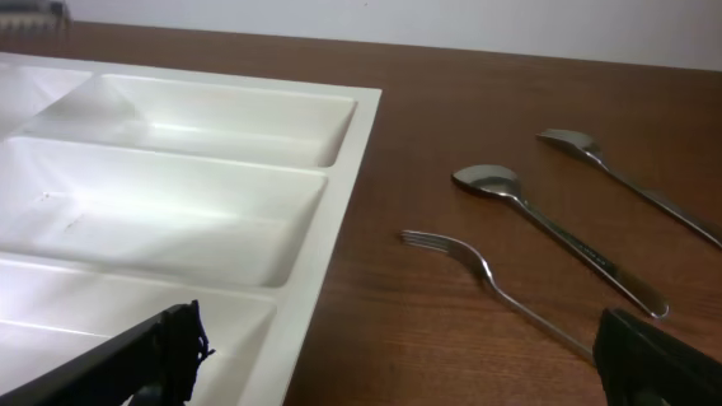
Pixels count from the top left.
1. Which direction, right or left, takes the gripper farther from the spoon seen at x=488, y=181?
left
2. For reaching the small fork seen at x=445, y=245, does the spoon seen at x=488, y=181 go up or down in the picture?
down
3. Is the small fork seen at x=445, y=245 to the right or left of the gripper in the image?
right
